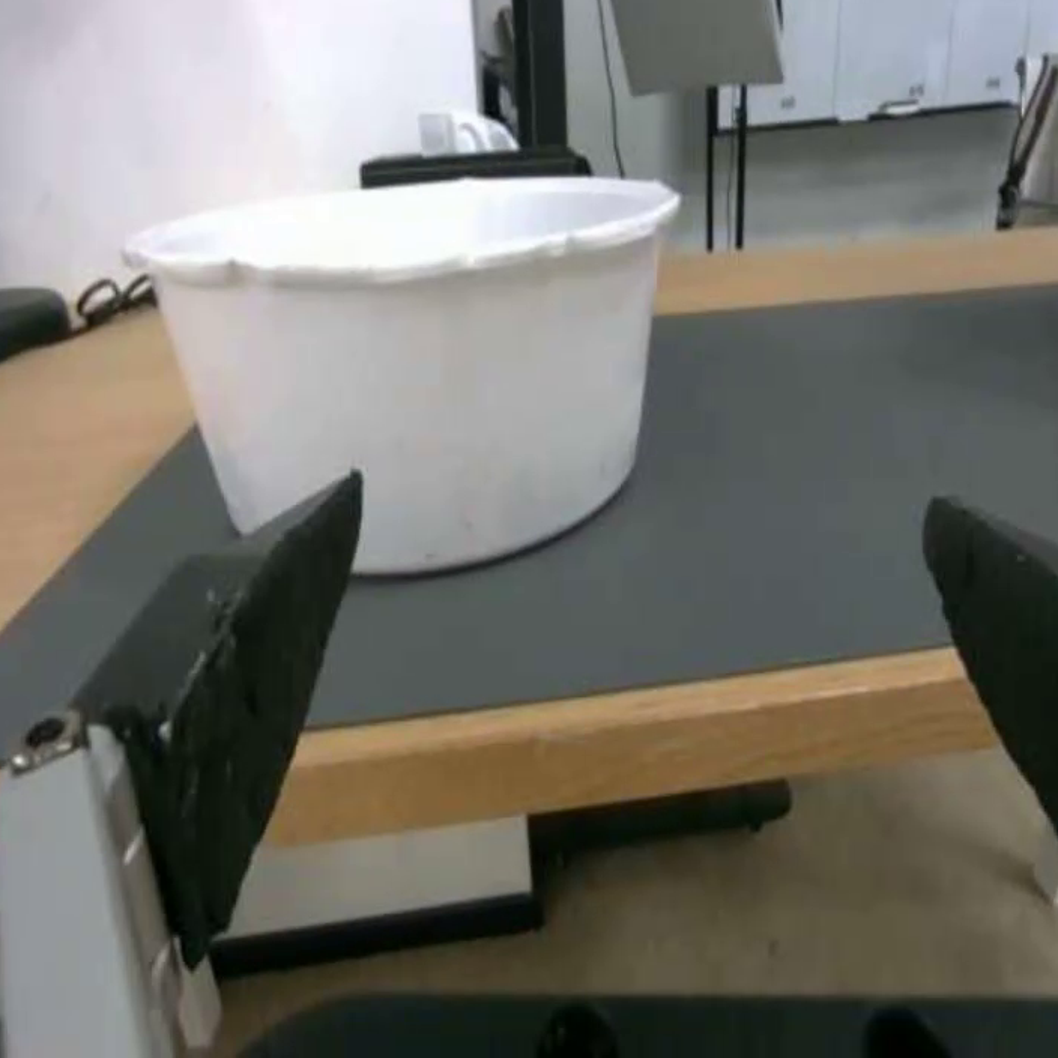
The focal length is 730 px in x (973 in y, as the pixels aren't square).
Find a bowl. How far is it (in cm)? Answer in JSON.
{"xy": [412, 368], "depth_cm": 25.4}
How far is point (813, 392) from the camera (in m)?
0.442
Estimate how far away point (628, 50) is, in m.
2.047
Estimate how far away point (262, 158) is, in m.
0.788
